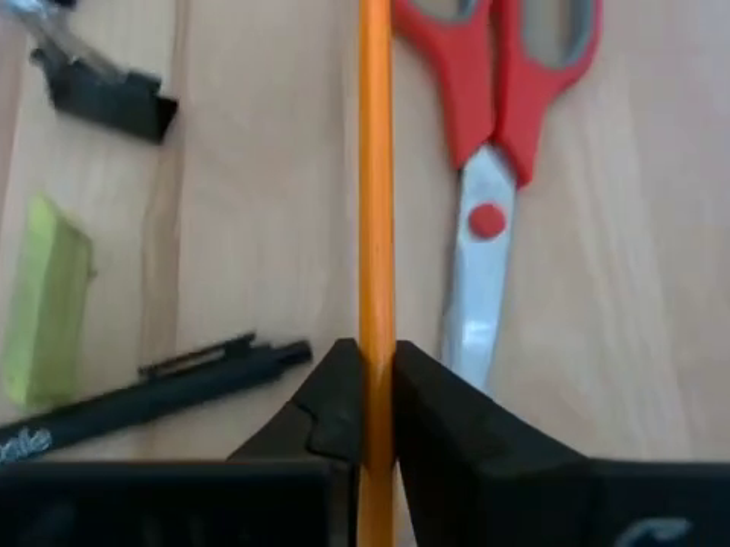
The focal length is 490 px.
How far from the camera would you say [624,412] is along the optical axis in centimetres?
14.0

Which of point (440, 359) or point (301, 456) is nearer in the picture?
point (301, 456)

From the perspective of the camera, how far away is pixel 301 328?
0.130 meters

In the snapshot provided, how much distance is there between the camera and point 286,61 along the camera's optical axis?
0.148m

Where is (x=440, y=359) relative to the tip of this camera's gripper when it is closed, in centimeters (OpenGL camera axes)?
(1.9, -0.4, -2.5)

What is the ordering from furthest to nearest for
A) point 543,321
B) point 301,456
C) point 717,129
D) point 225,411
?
point 717,129 → point 543,321 → point 225,411 → point 301,456

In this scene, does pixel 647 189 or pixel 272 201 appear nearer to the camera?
pixel 272 201

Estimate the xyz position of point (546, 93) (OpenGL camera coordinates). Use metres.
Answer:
(0.054, 0.054, -0.151)

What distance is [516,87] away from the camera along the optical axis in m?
0.149

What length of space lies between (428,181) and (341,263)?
0.036 metres

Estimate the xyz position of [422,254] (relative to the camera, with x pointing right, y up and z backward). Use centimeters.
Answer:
(1.6, 0.5, -14.1)

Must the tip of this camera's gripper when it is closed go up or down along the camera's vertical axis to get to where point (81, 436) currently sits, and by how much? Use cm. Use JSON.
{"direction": "down", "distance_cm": 2.0}

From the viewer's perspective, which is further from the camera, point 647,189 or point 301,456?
point 647,189

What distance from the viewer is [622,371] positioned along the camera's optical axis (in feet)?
0.467

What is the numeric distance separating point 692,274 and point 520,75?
3.08 inches

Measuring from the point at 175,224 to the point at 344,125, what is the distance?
5.7 centimetres

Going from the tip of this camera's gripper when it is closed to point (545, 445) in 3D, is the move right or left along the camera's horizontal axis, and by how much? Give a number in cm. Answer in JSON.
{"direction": "right", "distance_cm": 2.1}

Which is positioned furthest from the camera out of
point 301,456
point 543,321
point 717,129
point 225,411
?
point 717,129

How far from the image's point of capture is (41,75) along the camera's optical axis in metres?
0.134

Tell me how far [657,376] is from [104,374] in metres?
0.150

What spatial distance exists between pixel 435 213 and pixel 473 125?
0.028 metres

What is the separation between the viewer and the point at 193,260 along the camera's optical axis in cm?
12.9

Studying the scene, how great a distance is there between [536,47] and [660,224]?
68mm

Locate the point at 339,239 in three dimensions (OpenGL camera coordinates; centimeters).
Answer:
(-0.7, 1.0, -13.8)

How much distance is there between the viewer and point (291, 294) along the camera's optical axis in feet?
0.432

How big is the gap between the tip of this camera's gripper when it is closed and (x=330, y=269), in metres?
0.034

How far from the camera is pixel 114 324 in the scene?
4.81 inches
